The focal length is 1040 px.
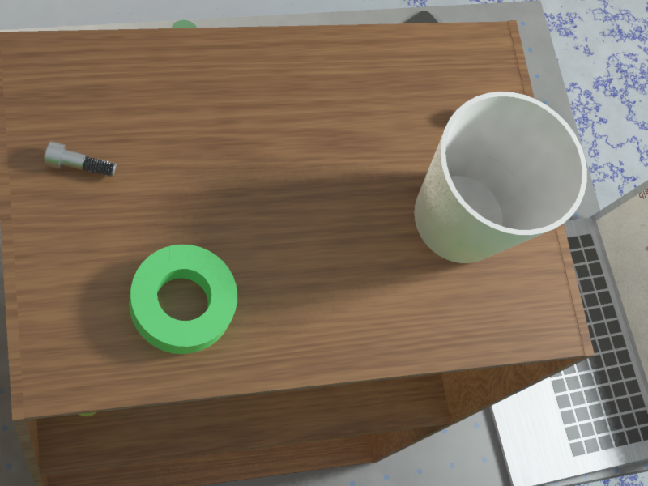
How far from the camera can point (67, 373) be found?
1.969 ft

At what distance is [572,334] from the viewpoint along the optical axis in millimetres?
679

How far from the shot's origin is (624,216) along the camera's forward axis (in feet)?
4.148

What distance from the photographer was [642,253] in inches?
48.89

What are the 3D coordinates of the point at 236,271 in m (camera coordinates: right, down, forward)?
(-0.054, 0.018, 0.643)

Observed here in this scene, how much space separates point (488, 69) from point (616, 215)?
1.983ft

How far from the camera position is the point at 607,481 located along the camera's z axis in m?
1.869

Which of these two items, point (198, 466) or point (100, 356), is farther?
point (198, 466)

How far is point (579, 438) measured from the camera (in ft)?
4.011

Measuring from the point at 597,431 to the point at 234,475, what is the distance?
43.5 centimetres

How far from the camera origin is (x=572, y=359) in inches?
27.30

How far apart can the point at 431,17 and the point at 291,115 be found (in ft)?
2.431

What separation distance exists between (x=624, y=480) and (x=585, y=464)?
0.726 meters

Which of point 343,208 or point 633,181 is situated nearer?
point 343,208

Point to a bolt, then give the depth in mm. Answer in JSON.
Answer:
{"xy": [75, 159], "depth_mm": 631}

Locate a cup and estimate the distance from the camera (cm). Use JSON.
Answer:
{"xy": [499, 177], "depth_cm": 68.3}

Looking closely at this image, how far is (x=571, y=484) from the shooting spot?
1.215 meters

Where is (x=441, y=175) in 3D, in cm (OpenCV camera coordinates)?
(6.8, -3.9, 59.5)

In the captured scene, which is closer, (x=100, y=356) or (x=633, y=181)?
(x=100, y=356)
